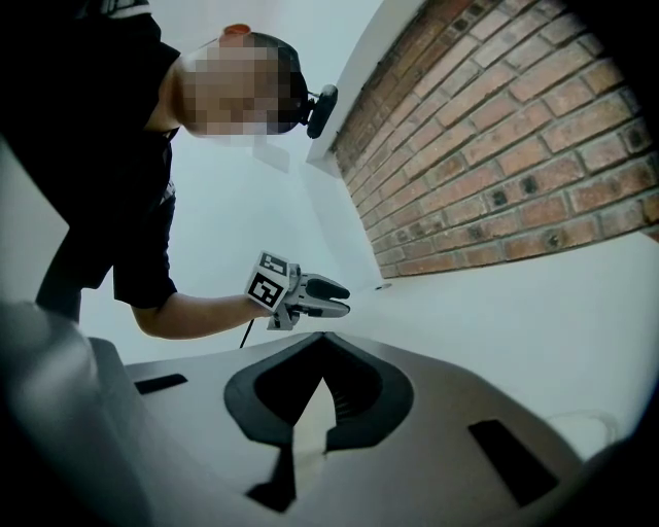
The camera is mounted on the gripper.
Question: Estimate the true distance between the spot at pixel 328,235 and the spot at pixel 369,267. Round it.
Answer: About 9 inches

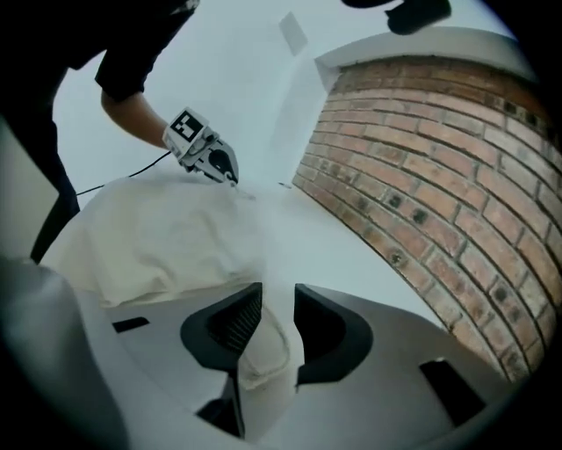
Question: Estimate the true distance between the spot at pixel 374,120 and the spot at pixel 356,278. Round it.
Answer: About 20 inches

